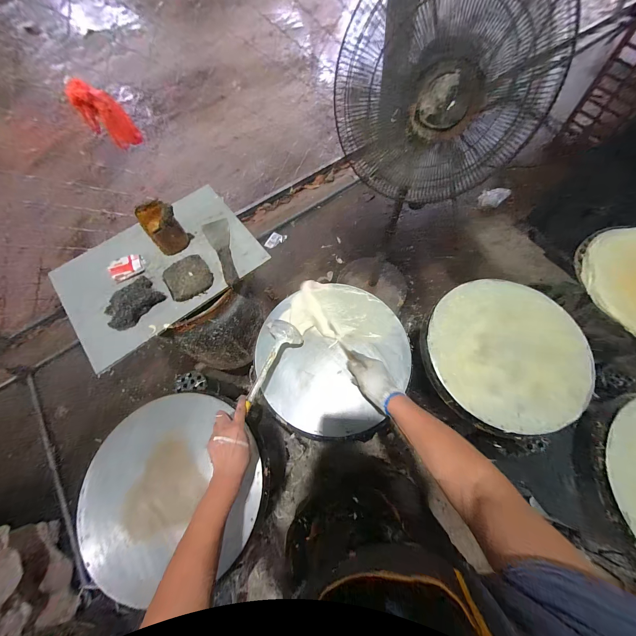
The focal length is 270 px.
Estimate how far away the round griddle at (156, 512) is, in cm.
59.7
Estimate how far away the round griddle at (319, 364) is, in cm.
68.6
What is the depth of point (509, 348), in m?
0.634
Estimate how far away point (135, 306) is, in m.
0.614
